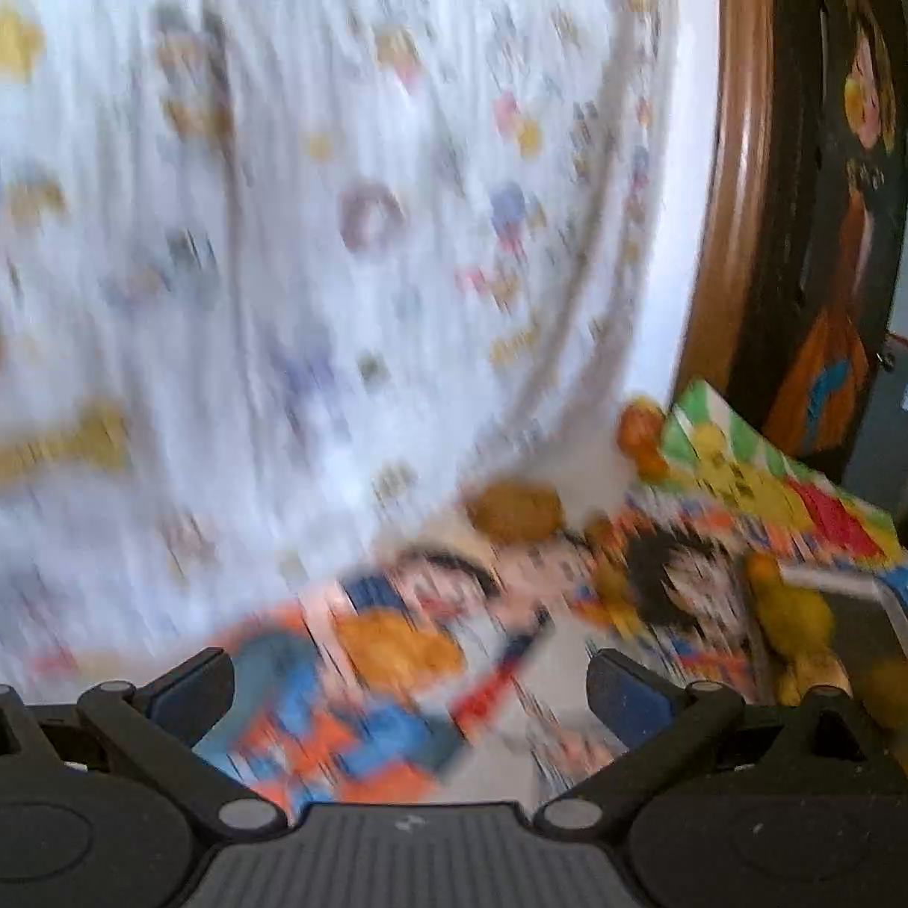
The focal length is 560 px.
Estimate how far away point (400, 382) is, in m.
0.296
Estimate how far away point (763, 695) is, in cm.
30.5
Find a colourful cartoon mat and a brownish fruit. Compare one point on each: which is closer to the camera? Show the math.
Colourful cartoon mat: pixel (377, 718), depth ≈ 28.6 cm
Brownish fruit: pixel (515, 509), depth ≈ 43.6 cm
Compare the depths: 28.6 < 43.6
Closer to the camera: colourful cartoon mat
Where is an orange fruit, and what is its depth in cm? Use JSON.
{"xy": [642, 430], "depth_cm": 62.9}
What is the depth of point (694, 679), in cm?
33.1
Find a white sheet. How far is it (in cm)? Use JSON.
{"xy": [182, 300], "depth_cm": 18.5}
